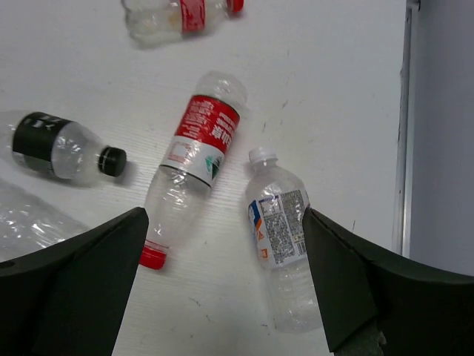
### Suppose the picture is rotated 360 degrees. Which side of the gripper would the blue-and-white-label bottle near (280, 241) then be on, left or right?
right

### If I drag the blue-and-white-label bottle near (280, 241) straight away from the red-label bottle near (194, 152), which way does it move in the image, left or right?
right

